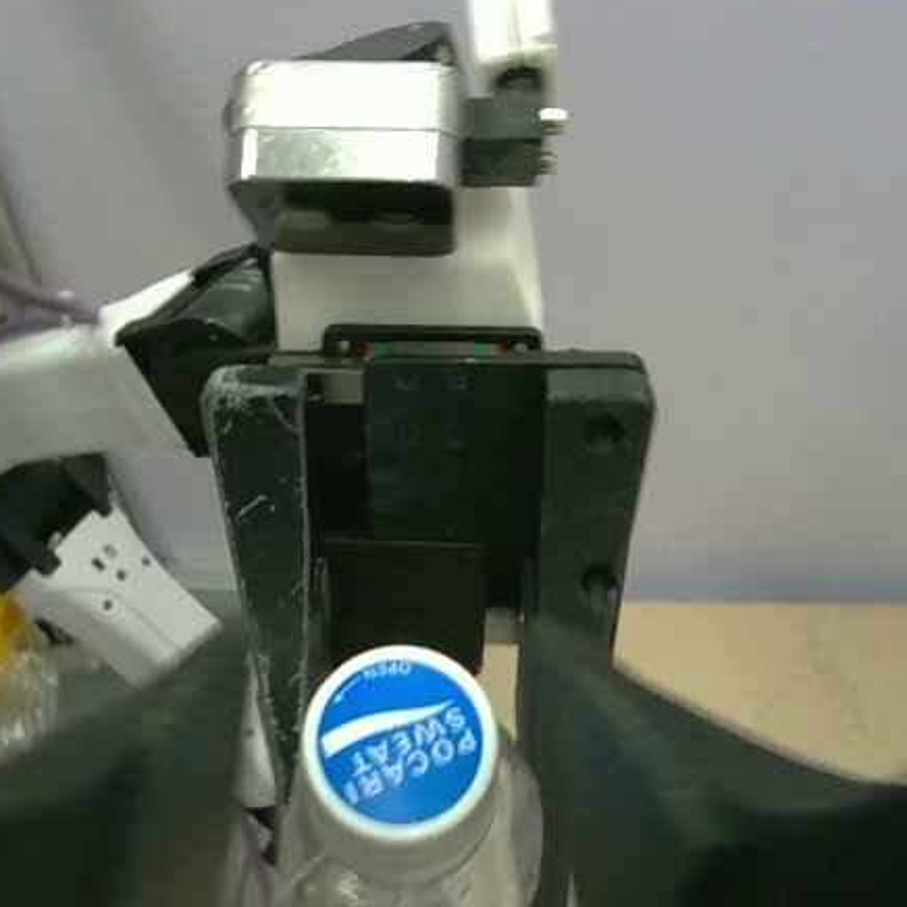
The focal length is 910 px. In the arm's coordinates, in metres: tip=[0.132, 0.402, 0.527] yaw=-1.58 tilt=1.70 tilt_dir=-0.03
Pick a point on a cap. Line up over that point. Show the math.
Cap: pixel (400, 739)
Spot straight below the gripper: (392, 640)
Error right in the picture: about 0.001 m
Error up in the picture: about -0.016 m
Picture right, in the arm's axes = (cos(yaw), sin(yaw)) = (cos(-1.58), sin(-1.58)) = (-0.009, -1.000)
Picture up, in the arm's axes = (-sin(yaw), cos(yaw)) = (1.000, -0.009)
Move = error right * picture right + error up * picture up = 0.001 * (-0.009, -1.000) + (-0.016) * (1.000, -0.009) = (-0.016, -0.001) m
New position = tip + move = (0.132, 0.402) + (-0.016, -0.001) = (0.116, 0.401) m
Distance to move = sqrt((-0.016)^2 + (-0.001)^2) = 0.016 m
Lined up already (within 0.02 m)? 0.016 < 0.02, so yes
